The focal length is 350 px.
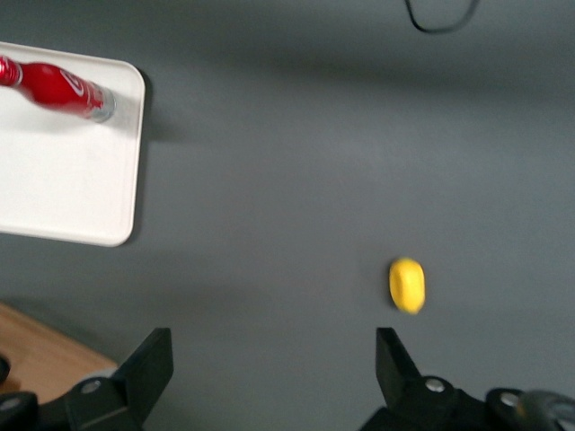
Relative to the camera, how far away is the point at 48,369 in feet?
1.55

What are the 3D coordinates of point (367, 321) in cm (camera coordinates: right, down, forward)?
(12.4, 17.3, 56.8)

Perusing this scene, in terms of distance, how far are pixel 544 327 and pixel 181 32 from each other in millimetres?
753

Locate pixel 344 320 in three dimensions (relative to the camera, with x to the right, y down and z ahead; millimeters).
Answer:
(87, 170, 565)

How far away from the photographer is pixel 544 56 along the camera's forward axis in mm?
530

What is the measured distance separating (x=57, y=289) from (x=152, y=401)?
51.6 centimetres

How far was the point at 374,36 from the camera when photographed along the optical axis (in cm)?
51.0

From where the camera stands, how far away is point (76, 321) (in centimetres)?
53.7

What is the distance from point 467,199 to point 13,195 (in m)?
0.69

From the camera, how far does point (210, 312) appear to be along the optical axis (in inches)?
21.59

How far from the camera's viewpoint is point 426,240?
55.6cm

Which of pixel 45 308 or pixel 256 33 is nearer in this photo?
pixel 256 33

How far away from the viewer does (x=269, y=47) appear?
1.646ft

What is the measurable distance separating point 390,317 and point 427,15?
1.548 ft

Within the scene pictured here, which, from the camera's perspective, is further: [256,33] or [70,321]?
[70,321]

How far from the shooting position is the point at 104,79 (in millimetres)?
492

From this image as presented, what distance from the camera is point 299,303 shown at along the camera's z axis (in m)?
0.56

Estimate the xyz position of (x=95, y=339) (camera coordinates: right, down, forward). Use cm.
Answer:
(-31.0, 19.6, 54.2)

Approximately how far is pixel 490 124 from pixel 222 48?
0.43m

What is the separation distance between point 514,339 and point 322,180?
433 millimetres
